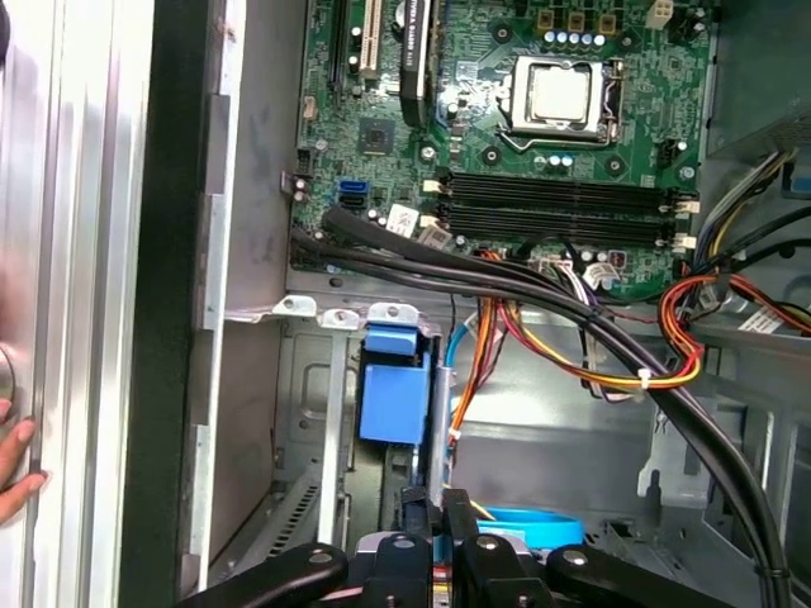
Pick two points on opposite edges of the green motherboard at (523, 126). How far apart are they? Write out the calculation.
True size ≈ 24.4 cm
Endpoints: (301, 113), (700, 137)
Apparent size = √((700 − 301)² + (137 − 113)²) = 400 px
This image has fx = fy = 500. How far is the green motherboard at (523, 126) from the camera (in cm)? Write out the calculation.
Distance = focal length × true size / apparent size = 500 × 24.4 / 400 = 30.5 cm
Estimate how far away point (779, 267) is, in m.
0.312
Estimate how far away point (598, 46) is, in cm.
29.7
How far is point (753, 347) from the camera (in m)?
0.239
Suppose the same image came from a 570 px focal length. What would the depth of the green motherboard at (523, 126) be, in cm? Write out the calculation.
Distance = focal length × true size / apparent size = 570 × 24.4 / 400 = 34.8 cm
